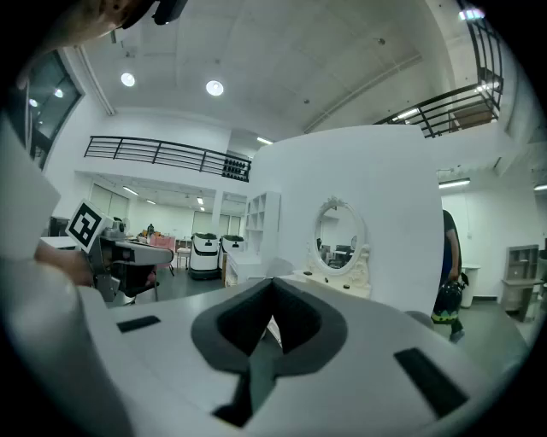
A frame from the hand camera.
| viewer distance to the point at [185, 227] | 5.88m |
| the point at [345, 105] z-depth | 3.37m |
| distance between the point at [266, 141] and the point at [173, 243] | 4.85m |
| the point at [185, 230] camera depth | 5.86m |
